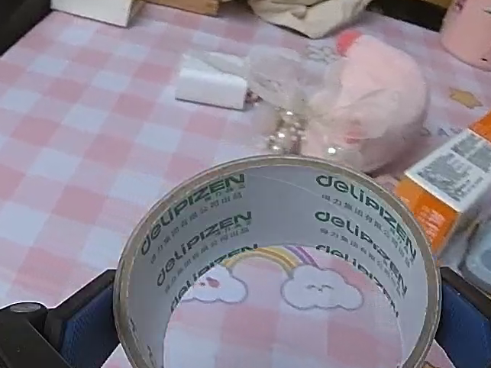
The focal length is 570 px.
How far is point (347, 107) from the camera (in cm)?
35.8
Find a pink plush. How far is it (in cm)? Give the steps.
Pixel: (370, 107)
Edge pixels: (321, 88), (421, 127)
Span in pixels = sqrt((421 - 321)^2 + (127 - 88)^2) = 107 px
Actual span: about 7.3 cm
Distance from the camera = focal length * actual span / span in pixels = 570 * 7.3 / 107 = 38.9 cm
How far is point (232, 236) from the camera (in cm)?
17.1
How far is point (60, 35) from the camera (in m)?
0.45
